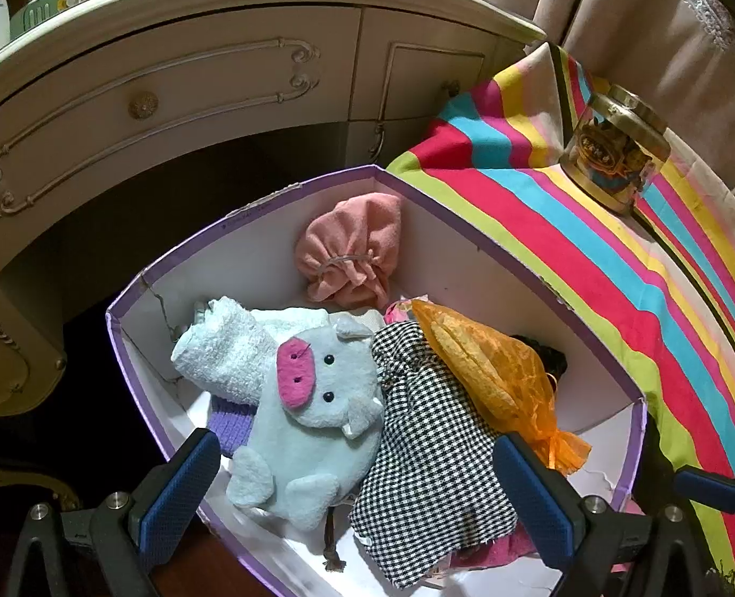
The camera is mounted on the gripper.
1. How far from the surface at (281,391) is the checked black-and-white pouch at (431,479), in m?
0.093 metres
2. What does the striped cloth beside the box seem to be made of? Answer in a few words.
Woven fabric
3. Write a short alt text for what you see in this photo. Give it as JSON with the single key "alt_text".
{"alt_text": "A robot gripper above an open white box of soft pouches and a plush pig, next to a multicoloured striped cloth with a glass jar on it."}
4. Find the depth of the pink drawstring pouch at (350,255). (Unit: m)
0.269 metres
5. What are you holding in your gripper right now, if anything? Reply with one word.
Nothing
